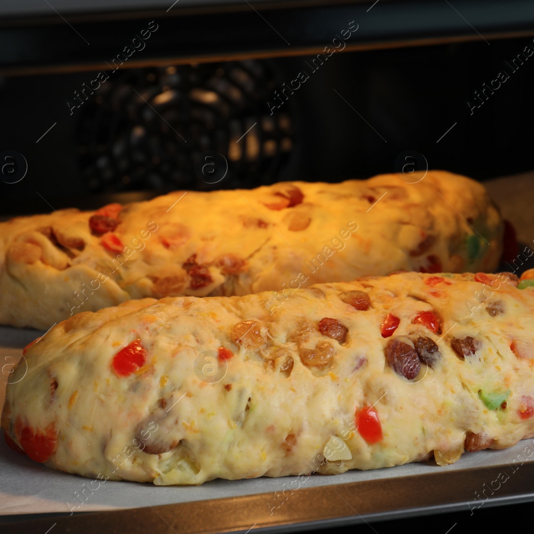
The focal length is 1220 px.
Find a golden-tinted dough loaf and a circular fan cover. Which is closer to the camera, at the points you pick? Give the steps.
Golden-tinted dough loaf: pixel (329, 374), depth ≈ 58.8 cm
Circular fan cover: pixel (183, 129), depth ≈ 84.3 cm
Compare the depths: 58.8 < 84.3
Closer: golden-tinted dough loaf
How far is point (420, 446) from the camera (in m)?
0.589
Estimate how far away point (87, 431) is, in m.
0.581
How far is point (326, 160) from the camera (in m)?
0.863
